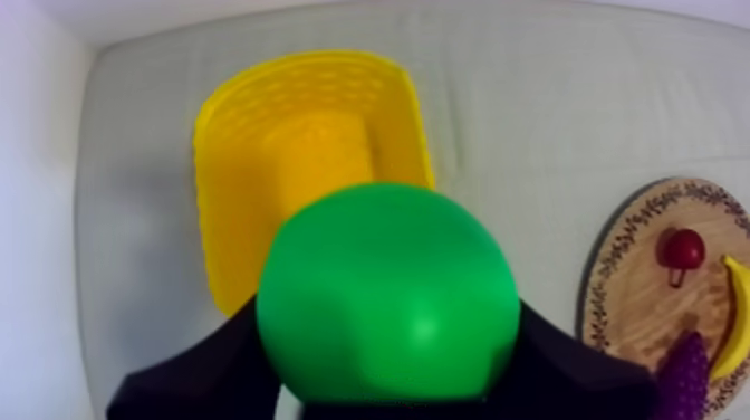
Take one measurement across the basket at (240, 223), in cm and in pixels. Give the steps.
Physical span ≈ 20.5 cm
Opposite edges: (200, 217), (412, 82)
Span in the image = √((412 - 200)² + (217 - 82)²) = 251 px
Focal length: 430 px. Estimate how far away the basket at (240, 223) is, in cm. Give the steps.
Distance = focal length · physical span / span in the image = 430 · 20.5 / 251 = 35.1 cm
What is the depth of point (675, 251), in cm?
40.3
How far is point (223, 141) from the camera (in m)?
0.378
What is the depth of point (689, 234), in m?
0.393
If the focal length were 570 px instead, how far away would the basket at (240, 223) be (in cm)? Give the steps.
Distance = focal length · physical span / span in the image = 570 · 20.5 / 251 = 46.6 cm
